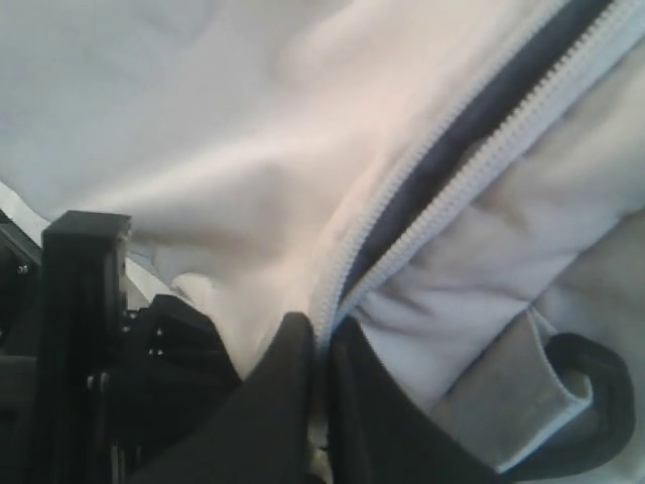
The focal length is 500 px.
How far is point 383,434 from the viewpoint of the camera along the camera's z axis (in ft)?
0.234

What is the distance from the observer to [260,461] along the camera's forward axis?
2.47 inches

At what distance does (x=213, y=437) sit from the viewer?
0.225 feet

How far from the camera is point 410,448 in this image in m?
0.068

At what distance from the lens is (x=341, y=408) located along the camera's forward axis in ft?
0.274

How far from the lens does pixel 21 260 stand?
1.608ft

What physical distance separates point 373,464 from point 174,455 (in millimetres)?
25

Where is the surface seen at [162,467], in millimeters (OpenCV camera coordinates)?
(-19, 30, 60)

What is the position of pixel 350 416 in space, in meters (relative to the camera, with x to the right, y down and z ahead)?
(0.004, 0.030, 0.077)

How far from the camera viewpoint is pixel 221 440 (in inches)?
2.66

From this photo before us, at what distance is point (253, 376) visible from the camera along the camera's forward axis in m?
0.087

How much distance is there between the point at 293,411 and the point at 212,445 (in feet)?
0.048

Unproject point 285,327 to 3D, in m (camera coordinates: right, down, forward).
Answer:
(-0.008, 0.023, 0.107)

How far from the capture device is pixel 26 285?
0.489 meters

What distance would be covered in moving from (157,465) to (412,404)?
0.040m
